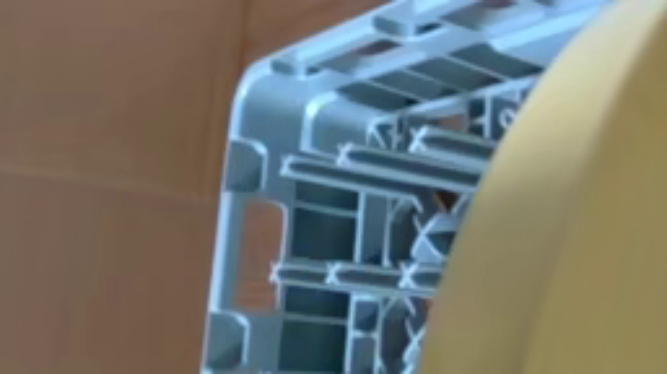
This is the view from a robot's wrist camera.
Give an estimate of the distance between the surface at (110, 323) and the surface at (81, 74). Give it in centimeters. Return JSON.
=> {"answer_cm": 19.5}
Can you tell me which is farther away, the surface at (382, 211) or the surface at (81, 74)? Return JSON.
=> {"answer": "surface at (81, 74)"}
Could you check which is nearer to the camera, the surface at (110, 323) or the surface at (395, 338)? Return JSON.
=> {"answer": "surface at (395, 338)"}
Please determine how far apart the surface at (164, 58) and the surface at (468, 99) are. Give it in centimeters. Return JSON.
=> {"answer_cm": 33.2}
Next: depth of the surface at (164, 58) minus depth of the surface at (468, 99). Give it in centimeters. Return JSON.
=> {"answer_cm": 25.1}
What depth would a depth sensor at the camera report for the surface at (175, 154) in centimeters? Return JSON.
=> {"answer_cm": 68.4}
